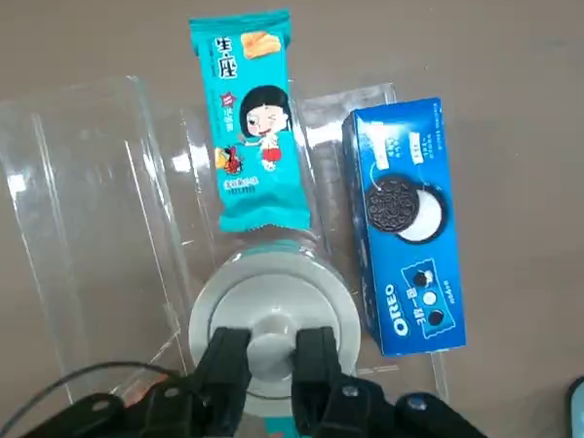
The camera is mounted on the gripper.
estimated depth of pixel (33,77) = 0.329 m
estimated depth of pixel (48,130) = 0.332 m
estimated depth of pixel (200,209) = 0.339 m
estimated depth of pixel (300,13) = 0.330 m
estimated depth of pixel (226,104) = 0.210 m
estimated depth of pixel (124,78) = 0.331 m
